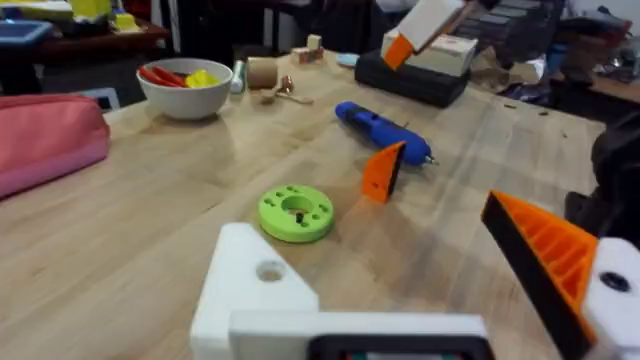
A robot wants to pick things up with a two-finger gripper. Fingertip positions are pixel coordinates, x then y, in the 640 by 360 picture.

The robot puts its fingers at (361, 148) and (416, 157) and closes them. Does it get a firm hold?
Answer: No

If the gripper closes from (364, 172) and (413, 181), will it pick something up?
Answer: No

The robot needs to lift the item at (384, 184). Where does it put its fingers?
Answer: [[359, 155], [416, 167]]

